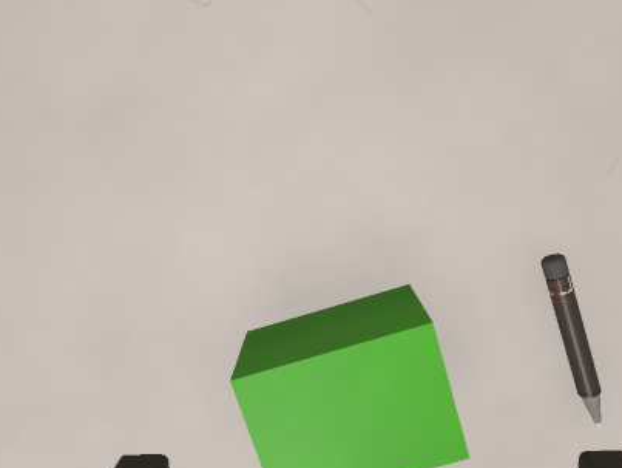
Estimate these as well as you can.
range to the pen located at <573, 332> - 22.9 centimetres
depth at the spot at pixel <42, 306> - 23.9 centimetres
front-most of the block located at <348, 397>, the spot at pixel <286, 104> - the block located at <348, 397>
